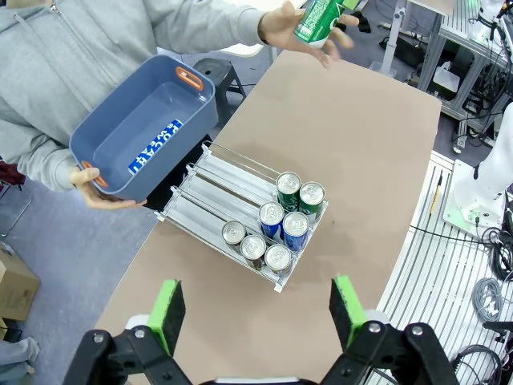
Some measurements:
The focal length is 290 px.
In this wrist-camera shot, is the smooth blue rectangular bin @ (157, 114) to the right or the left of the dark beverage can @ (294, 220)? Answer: Left
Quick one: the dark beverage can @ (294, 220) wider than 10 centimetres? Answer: No
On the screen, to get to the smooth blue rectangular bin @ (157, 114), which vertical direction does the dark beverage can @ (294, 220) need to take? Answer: Up
